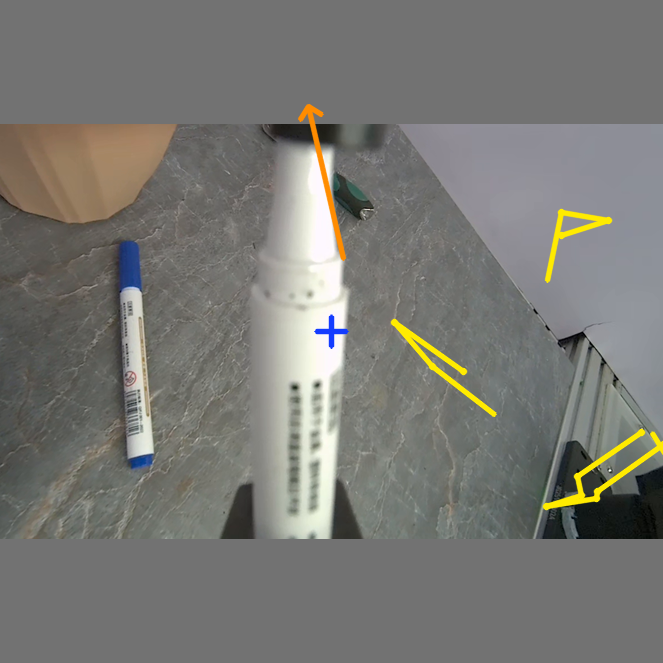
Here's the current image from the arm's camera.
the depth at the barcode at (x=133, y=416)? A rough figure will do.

21 centimeters

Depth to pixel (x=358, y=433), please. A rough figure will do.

32 centimeters

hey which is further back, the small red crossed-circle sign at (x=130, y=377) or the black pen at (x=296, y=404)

The small red crossed-circle sign

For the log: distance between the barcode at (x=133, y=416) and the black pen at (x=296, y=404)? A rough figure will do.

20 centimeters

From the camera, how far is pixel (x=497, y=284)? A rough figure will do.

56 centimeters

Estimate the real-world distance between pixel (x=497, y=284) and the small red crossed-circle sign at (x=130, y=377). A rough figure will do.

49 centimeters

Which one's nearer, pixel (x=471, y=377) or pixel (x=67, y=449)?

Pixel (x=67, y=449)

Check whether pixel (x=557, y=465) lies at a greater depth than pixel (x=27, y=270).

Yes

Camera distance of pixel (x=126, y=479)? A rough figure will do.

21 centimeters

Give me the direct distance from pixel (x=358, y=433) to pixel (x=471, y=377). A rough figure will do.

18 centimeters

